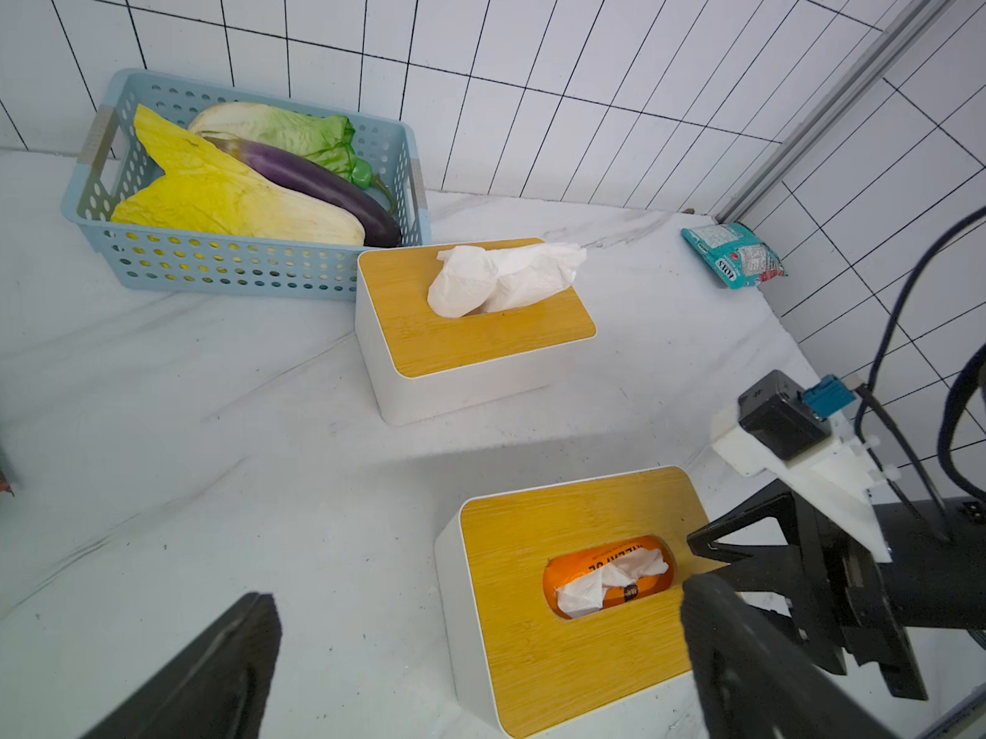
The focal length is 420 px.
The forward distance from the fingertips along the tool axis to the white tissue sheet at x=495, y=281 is 26.8 centimetres.
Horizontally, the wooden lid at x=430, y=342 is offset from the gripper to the left.
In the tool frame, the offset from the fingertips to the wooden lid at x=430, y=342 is 2.1 centimetres left, 4.8 centimetres down and 25.6 centimetres forward.
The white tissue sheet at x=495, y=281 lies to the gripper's right.
